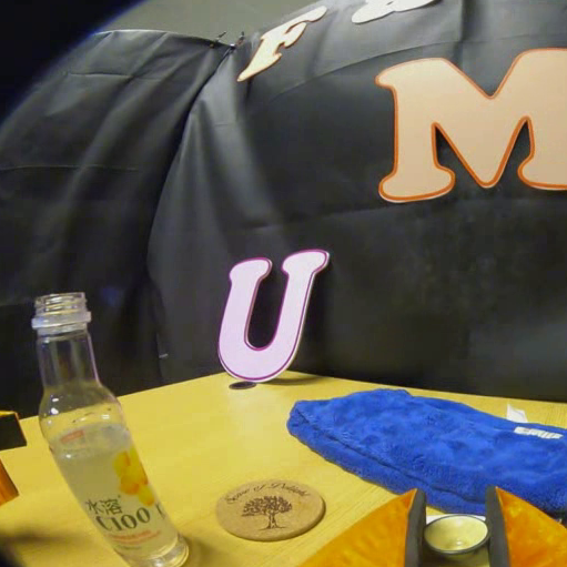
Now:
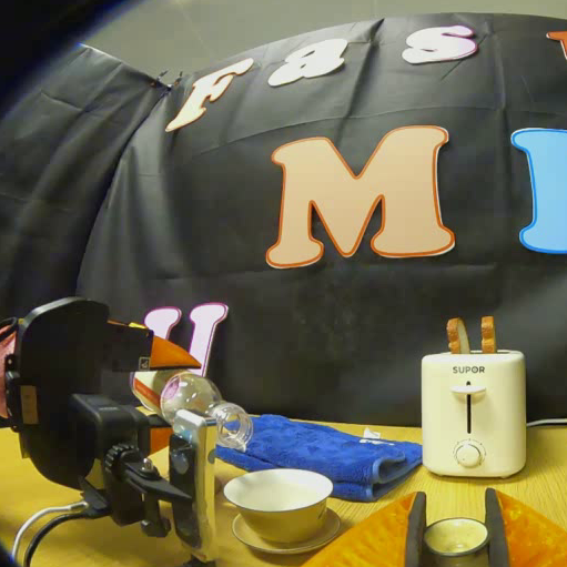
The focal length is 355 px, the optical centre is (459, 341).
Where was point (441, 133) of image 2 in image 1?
out of view
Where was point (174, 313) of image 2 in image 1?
[264, 264]
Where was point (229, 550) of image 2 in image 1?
out of view
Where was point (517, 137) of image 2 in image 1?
out of view
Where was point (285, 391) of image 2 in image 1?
[401, 353]
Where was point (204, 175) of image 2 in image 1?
[290, 111]
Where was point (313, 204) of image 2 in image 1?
[437, 127]
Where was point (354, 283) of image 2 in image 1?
[495, 221]
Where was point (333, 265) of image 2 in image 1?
[468, 198]
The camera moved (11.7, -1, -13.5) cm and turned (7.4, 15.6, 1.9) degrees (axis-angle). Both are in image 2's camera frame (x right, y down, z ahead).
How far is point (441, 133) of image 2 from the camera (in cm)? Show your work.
Same point in image 1: out of view, so can't triangulate
Depth ≈ 64.2 cm
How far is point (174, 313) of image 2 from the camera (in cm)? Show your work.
Same point in image 1: (264, 264)
Lens distortion: too large to triangulate
Depth ≈ 69.1 cm
